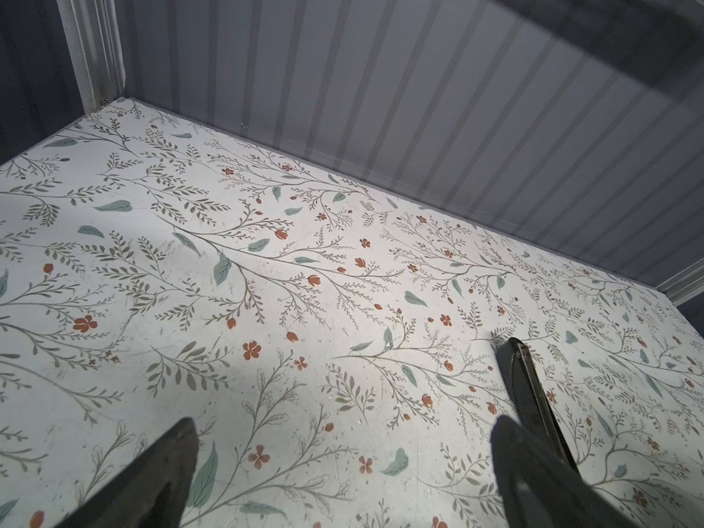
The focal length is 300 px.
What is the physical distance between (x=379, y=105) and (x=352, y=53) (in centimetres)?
8.0

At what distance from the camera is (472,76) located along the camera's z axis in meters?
0.45

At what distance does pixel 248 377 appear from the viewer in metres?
0.25

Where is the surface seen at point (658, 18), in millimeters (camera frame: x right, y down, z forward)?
(403, -302, 401)

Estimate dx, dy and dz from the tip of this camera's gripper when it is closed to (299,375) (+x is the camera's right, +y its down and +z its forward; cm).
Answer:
(-4.4, 4.2, 17.0)

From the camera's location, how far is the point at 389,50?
1.418 feet

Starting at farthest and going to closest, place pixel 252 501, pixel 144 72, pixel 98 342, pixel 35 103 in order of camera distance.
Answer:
pixel 144 72 → pixel 35 103 → pixel 98 342 → pixel 252 501

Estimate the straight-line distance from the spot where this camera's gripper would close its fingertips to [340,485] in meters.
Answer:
0.17

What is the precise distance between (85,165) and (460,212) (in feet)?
1.95

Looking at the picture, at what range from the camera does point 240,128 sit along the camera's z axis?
51.3cm

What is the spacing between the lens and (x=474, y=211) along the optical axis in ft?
2.00

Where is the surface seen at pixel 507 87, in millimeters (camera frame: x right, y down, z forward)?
(237, -252, 460)

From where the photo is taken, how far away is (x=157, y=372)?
224 millimetres

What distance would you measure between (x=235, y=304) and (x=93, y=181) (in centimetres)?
21.2

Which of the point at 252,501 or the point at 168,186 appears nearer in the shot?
the point at 252,501

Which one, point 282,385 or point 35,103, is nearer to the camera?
point 282,385

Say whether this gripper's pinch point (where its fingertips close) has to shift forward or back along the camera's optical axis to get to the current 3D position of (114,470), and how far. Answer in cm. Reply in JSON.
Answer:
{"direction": "forward", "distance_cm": 8.8}

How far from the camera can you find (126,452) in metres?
0.19

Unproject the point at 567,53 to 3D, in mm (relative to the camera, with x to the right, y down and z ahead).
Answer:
(305, -279, 429)

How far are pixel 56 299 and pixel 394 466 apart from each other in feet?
0.99

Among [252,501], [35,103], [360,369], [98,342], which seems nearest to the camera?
[252,501]

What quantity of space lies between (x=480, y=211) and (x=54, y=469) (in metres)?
0.66

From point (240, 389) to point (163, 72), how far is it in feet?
1.58

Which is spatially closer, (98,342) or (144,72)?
(98,342)

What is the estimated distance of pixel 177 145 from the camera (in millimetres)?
407

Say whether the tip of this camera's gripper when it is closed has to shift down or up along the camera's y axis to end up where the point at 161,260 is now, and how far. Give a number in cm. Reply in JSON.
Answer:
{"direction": "up", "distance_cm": 5.4}

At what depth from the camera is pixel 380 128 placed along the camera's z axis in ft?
1.66
